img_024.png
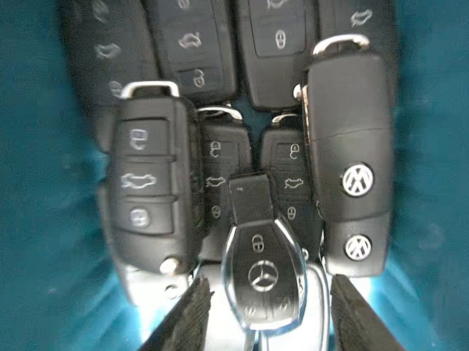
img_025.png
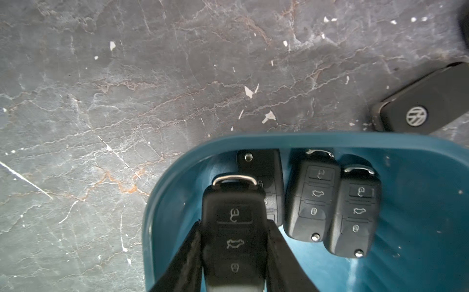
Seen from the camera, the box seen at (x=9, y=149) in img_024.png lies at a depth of 3.5 in.
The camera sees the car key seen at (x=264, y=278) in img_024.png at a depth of 3.7 in.
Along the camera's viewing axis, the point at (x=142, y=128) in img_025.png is 5.4 in out.
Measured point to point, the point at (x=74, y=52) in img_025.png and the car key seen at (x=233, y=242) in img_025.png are 6.8 in apart.
